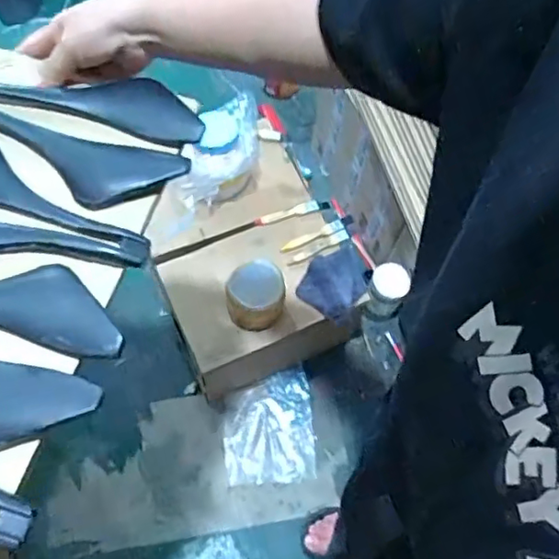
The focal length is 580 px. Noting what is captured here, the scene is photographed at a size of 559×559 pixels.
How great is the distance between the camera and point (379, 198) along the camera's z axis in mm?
1318

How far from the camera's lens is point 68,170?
47.7cm

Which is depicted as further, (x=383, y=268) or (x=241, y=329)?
(x=383, y=268)

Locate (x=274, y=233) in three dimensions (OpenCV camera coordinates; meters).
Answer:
(-0.011, -0.092, 1.178)

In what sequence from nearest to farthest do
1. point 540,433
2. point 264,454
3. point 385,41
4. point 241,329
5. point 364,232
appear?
point 540,433, point 385,41, point 241,329, point 264,454, point 364,232

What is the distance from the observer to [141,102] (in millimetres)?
493

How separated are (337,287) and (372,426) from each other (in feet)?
1.076

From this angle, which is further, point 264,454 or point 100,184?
point 264,454

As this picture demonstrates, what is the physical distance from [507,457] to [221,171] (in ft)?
3.134

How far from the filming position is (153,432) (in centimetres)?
123.8

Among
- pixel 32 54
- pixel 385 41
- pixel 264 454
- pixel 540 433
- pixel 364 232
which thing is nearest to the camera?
pixel 540 433

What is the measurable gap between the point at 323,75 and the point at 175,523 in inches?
38.89

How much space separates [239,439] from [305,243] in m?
0.438

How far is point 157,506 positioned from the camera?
117.0 centimetres

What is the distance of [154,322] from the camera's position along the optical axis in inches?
52.60

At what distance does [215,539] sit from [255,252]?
22.33 inches

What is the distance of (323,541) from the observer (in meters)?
1.119

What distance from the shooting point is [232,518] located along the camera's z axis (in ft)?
3.810

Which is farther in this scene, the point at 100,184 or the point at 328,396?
the point at 328,396

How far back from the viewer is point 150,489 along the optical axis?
3.899ft

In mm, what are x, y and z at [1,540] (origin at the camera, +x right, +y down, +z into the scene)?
(-166, 156, 345)

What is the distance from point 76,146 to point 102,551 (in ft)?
2.964

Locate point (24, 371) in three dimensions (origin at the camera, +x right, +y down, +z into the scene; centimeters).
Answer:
(-17.5, 6.3, 39.5)
